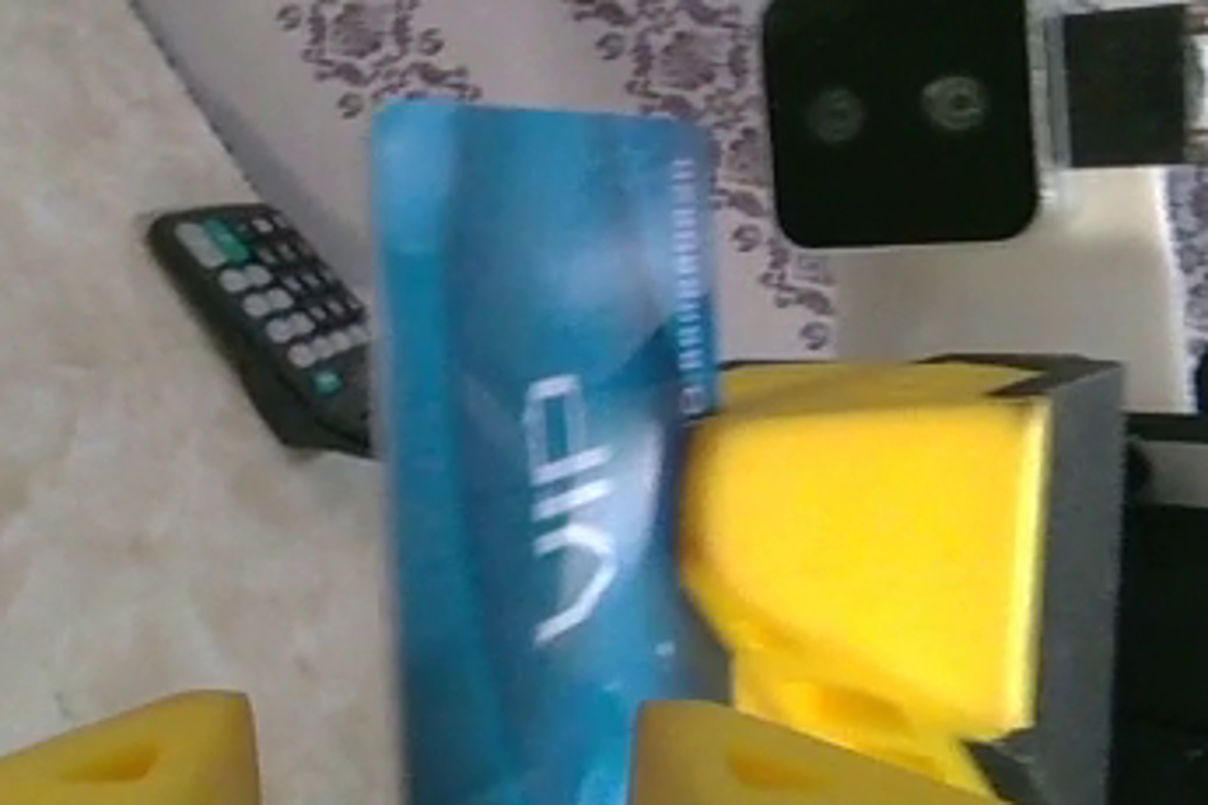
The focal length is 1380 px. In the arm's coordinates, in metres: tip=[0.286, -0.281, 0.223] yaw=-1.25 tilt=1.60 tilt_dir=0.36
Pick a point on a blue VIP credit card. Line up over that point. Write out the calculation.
Blue VIP credit card: pixel (544, 236)
Spot straight below the gripper: (422, 779)
Offset right in the picture ~ -0.016 m (measured parallel to the ground, though from here the point appears right of the landing spot)
Offset up in the picture ~ 0.029 m
Picture right, in the arm's axes = (cos(yaw), sin(yaw)) = (cos(-1.25), sin(-1.25)) = (0.315, -0.949)
Picture up, in the arm's axes = (-sin(yaw), cos(yaw)) = (0.949, 0.315)
Move = offset right * picture right + offset up * picture up = -0.016 * (0.315, -0.949) + 0.029 * (0.949, 0.315) = (0.022, 0.024) m
Goal = tip + move = (0.286, -0.281) + (0.022, 0.024) = (0.308, -0.257) m
Length of the move = sqrt(0.022**2 + 0.024**2) = 0.033 m
Lined up before moving (within 0.02 m)? 0.033 >= 0.02, so no
